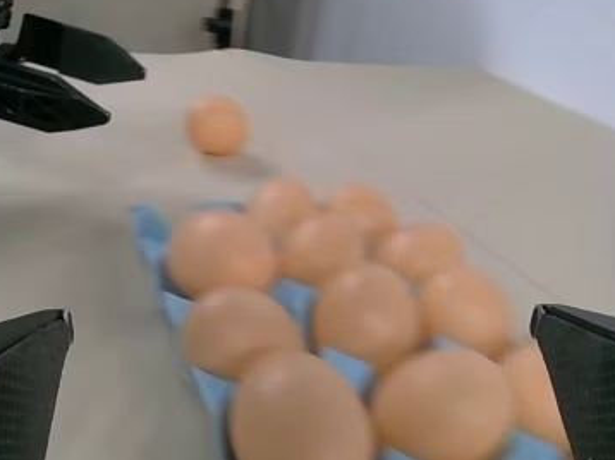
How broad is the loose egg located at [219, 127]?
=> 0.045 metres.
Which is closer to where the photo was taken from, the loose egg located at [219, 127] or the carton located at [153, 234]?
=> The carton.
